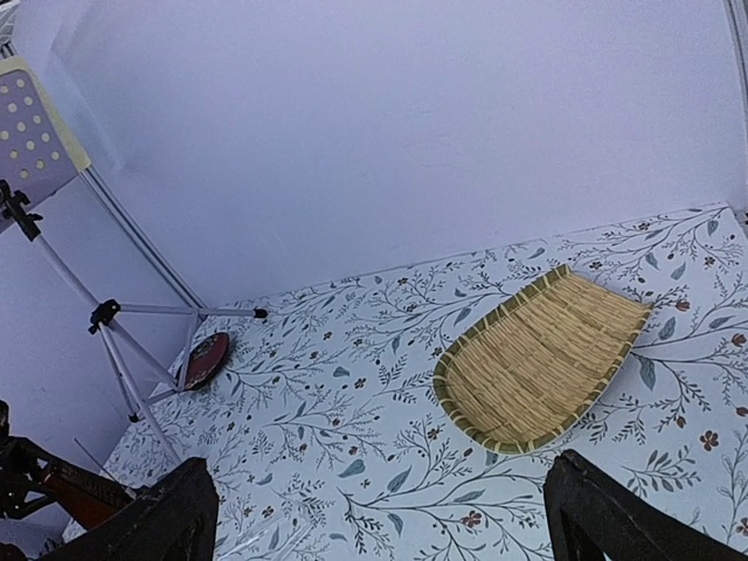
Is the woven tray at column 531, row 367 within a radius of 200mm around the gripper fingertips?
(a) No
(b) Yes
-> a
